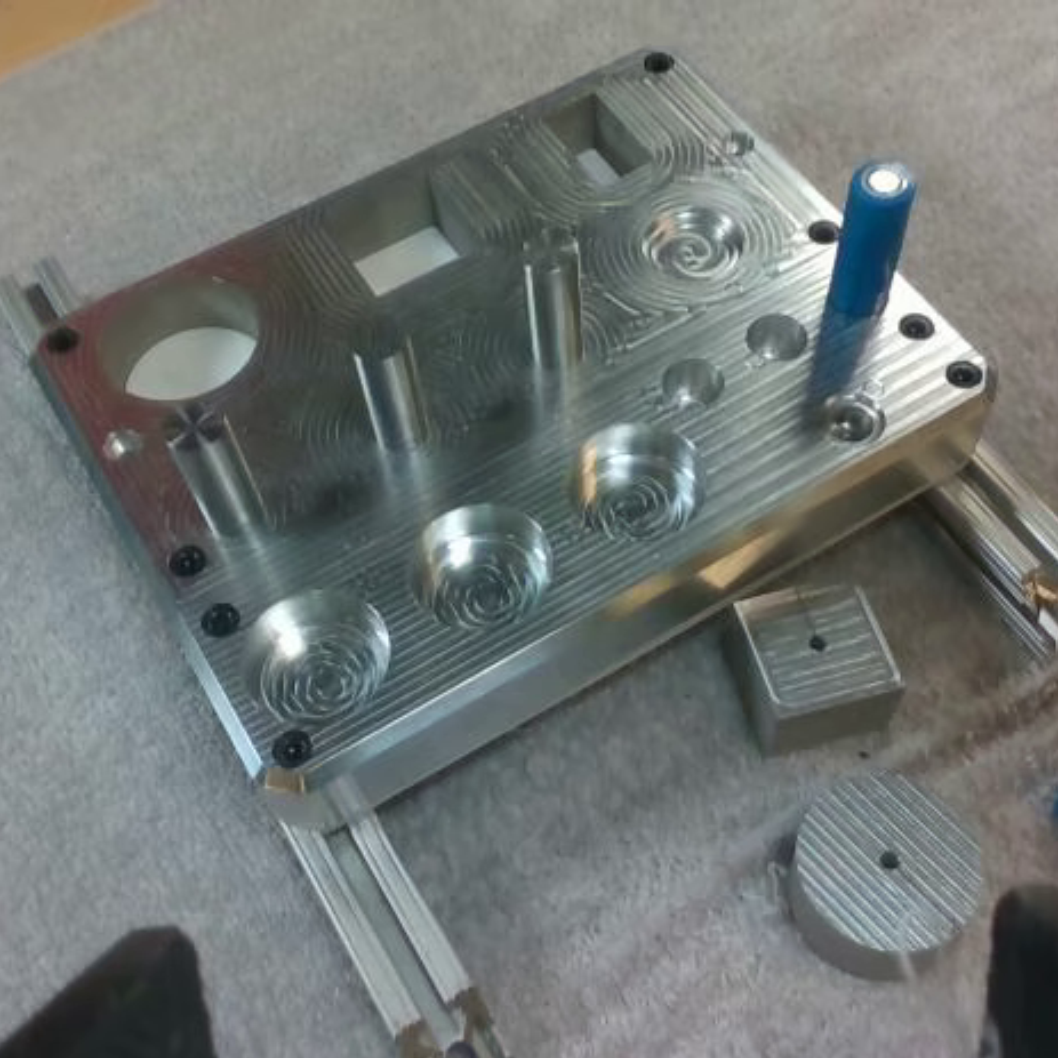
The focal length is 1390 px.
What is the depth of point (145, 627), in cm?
45.1
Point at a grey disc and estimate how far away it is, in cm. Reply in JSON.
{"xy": [885, 880], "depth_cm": 37.0}
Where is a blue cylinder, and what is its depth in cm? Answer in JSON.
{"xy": [880, 188], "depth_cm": 39.0}
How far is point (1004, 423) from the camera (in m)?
0.474
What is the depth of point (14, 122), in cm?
57.2
